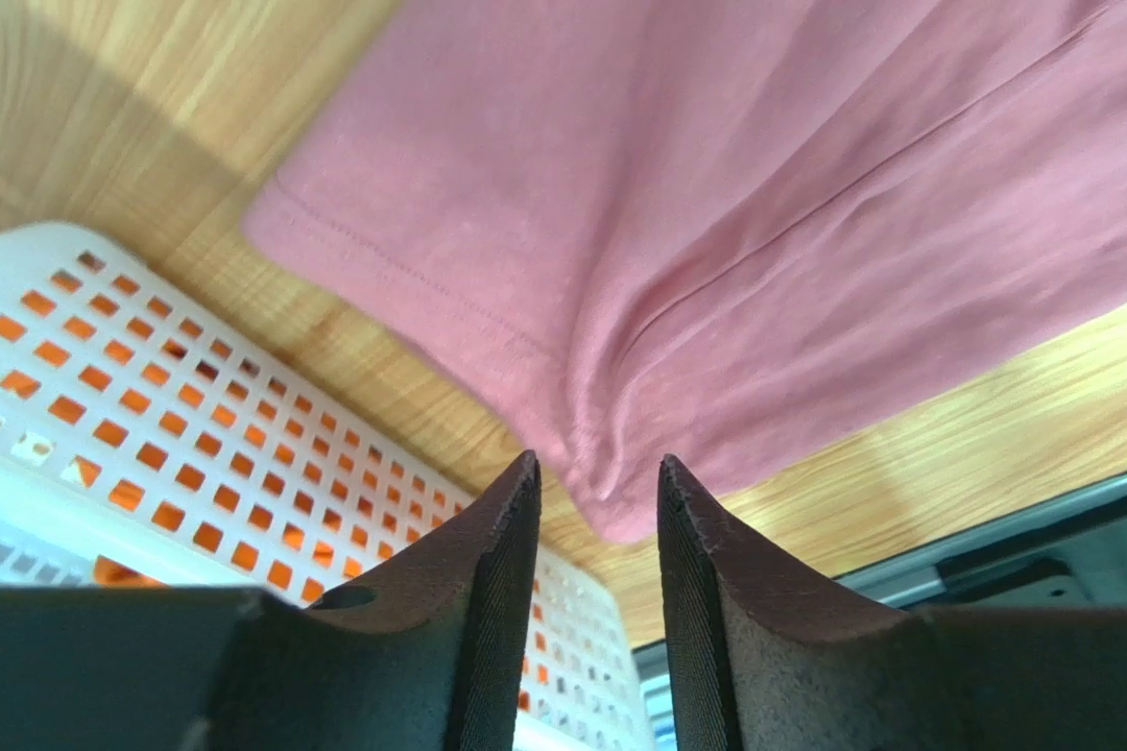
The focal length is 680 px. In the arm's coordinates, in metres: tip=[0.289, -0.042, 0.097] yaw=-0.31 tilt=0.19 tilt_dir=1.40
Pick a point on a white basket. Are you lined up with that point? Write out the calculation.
White basket: at (135, 444)
Where the gripper would land: (608, 271)
Error right in the image: about -0.118 m
Error up in the image: about -0.012 m
Image right, in the arm's axes = (cos(yaw), sin(yaw)) = (cos(-0.31), sin(-0.31)) = (0.952, -0.305)
Image up, in the arm's axes = (-sin(yaw), cos(yaw)) = (0.305, 0.952)
Move = error right * image right + error up * image up = -0.118 * (0.952, -0.305) + (-0.012) * (0.305, 0.952) = (-0.116, 0.025) m
Goal = tip + move = (0.289, -0.042) + (-0.116, 0.025) = (0.173, -0.017) m
Length of the move = sqrt((-0.116)^2 + 0.025^2) = 0.119 m
Lined up (within 0.02 m)? 0.119 >= 0.02, so no
